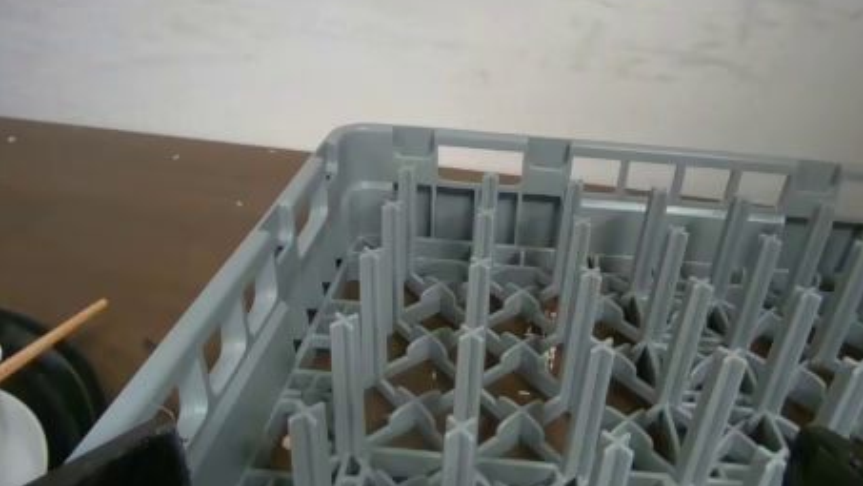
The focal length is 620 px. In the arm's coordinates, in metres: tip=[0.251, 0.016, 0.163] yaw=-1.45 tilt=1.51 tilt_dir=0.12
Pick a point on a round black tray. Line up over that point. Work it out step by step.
Round black tray: at (54, 384)
Going straight down, the gripper lands: below the image
Gap right in the image ≈ -0.216 m
Gap up in the image ≈ 0.176 m
Image right, in the arm's axes = (cos(yaw), sin(yaw)) = (cos(-1.45), sin(-1.45)) = (0.121, -0.993)
Image up, in the arm's axes = (-sin(yaw), cos(yaw)) = (0.993, 0.121)
Move = gap right × image right + gap up × image up = -0.216 × (0.121, -0.993) + 0.176 × (0.993, 0.121) = (0.149, 0.236) m
Target = tip + move = (0.251, 0.016) + (0.149, 0.236) = (0.400, 0.252) m
Length of the move = √(0.149² + 0.236²) = 0.279 m
Lined up already (within 0.02 m)? 0.279 ≥ 0.02, so no
